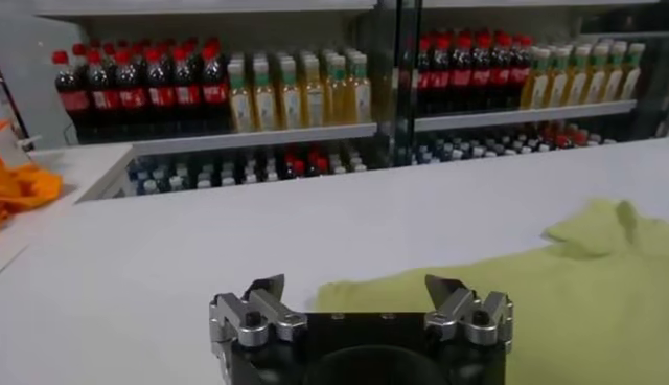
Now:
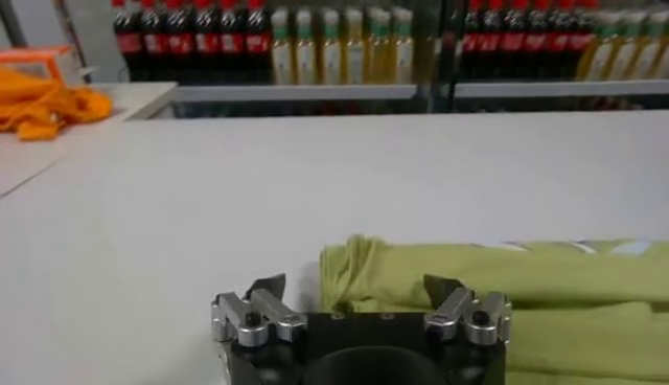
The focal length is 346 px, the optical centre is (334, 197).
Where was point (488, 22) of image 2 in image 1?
[438, 61]
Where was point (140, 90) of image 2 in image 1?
[91, 156]
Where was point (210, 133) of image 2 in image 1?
[177, 212]
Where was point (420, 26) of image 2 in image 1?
[374, 66]
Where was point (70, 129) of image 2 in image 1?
[14, 219]
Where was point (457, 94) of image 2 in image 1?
[416, 129]
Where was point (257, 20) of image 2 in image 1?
[213, 70]
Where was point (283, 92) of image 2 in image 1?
[245, 139]
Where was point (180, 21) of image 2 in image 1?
[131, 75]
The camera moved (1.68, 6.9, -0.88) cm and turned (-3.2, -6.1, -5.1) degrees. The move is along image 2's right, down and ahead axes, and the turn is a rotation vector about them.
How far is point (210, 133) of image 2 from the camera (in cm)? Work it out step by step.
Match in image 1: (177, 212)
Lens distortion: small
Without the rotation = (177, 212) rotated by (3.2, 6.1, 5.1) degrees = (220, 181)
Shift in y = 181 - 133 = 48 px
Pixels from centre = 181 - 197 = -16 px
Depth = (focal length × move down - pixels from centre × move ahead) / shift = (346 × 6.9 - (-16) × (-0.88)) / 48 = (2387.4 - 14.08) / 48 = 2373.32 / 48 = 49.4 cm
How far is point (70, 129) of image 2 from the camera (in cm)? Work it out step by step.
Match in image 1: (14, 219)
Lens distortion: small
Without the rotation = (14, 219) rotated by (3.2, 6.1, 5.1) degrees = (77, 174)
Shift in y = 174 - 129 = 45 px
Pixels from centre = 174 - 197 = -23 px
Depth = (focal length × move down - pixels from centre × move ahead) / shift = (346 × 6.9 - (-23) × (-0.88)) / 45 = (2387.4 - 20.24) / 45 = 2367.16 / 45 = 52.6 cm
